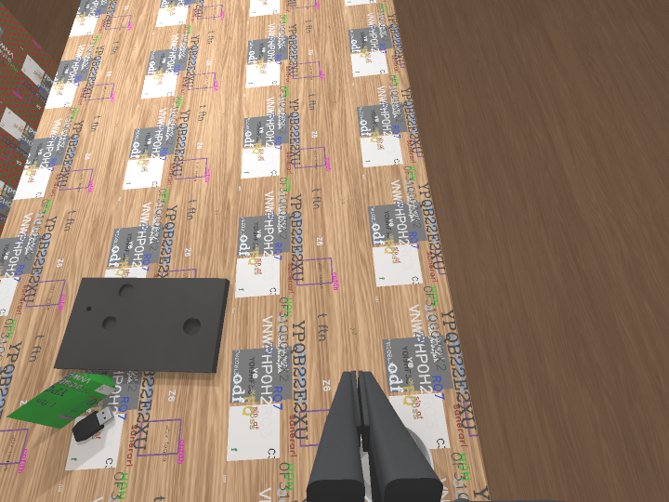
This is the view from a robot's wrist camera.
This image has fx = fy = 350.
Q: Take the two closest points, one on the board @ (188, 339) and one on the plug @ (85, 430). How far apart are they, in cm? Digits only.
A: 3.3
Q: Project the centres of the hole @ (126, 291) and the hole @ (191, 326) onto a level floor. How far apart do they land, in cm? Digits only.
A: 8.8
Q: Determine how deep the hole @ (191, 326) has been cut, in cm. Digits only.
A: 0.8
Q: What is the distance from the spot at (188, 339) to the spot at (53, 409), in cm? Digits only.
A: 12.7
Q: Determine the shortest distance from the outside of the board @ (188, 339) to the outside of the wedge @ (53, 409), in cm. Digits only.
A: 0.5
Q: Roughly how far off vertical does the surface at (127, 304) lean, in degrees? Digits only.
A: 90
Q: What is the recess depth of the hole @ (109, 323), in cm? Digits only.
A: 0.5
